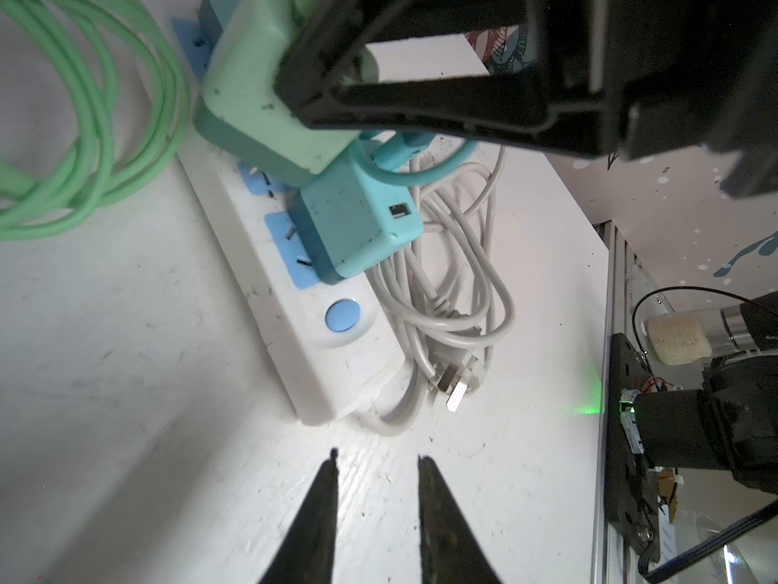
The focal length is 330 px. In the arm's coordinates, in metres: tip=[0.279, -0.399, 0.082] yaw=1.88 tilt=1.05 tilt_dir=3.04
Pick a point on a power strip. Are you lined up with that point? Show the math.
Power strip: pixel (327, 335)
Going straight down, the gripper lands at: (291, 465)
Gap right in the picture ≈ -0.002 m
Gap up in the picture ≈ 0.045 m
Picture right, in the arm's axes = (cos(yaw), sin(yaw)) = (cos(1.88), sin(1.88)) = (-0.304, 0.953)
Picture up, in the arm's axes = (-sin(yaw), cos(yaw)) = (-0.953, -0.304)
Move = gap right × picture right + gap up × picture up = -0.002 × (-0.304, 0.953) + 0.045 × (-0.953, -0.304) = (-0.042, -0.016) m
New position = tip + move = (0.279, -0.399) + (-0.042, -0.016) = (0.237, -0.415) m
Length of the move = √((-0.042)² + (-0.016)²) = 0.045 m
Lined up (within 0.02 m)? 0.045 ≥ 0.02, so no
